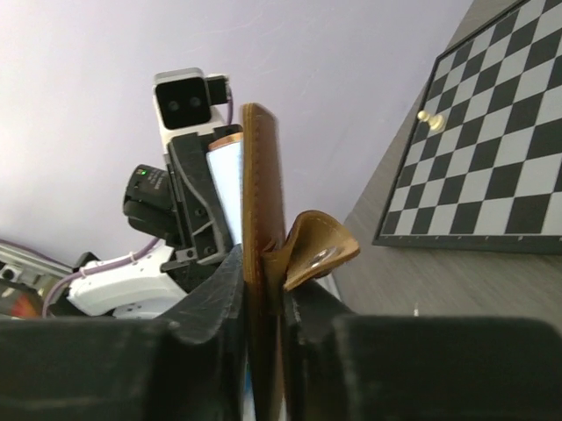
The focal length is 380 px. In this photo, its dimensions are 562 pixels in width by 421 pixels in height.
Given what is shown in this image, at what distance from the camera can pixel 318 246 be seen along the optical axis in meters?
0.106

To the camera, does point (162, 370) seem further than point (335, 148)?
No

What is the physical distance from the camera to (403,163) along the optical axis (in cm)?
55.5

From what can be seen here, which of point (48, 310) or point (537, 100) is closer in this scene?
point (537, 100)

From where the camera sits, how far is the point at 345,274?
25.15 inches

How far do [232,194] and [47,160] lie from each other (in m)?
0.691

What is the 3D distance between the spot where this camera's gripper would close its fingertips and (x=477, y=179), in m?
0.321

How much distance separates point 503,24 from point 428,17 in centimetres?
24.8

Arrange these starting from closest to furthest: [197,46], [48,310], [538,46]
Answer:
[538,46] → [48,310] → [197,46]

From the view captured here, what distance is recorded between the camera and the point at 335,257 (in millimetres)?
100

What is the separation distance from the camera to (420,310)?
42.4 centimetres

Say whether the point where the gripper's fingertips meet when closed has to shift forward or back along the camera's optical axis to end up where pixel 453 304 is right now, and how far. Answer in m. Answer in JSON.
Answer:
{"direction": "forward", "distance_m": 0.231}

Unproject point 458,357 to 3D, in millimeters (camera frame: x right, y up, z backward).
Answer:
(15, -13, -32)

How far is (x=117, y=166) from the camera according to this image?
74.7 cm

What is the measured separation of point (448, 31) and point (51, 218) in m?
0.859

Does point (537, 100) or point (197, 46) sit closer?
point (537, 100)

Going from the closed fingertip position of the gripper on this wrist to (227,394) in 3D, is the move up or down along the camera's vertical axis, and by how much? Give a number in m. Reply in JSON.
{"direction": "down", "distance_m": 0.017}

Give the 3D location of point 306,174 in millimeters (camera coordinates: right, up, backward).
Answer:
(51, 72, -777)

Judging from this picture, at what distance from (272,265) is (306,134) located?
665 mm

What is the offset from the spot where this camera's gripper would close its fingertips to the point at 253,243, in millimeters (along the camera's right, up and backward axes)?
(-2, 8, 46)

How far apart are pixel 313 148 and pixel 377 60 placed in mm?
198

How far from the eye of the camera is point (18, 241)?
31.19 inches

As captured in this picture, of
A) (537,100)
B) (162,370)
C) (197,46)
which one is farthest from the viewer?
(197,46)

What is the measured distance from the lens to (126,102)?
70.6 centimetres

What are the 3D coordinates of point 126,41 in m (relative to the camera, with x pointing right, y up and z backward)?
(-0.277, 0.302, -0.670)

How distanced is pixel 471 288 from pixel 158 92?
0.333m

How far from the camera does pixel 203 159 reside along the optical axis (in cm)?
27.8
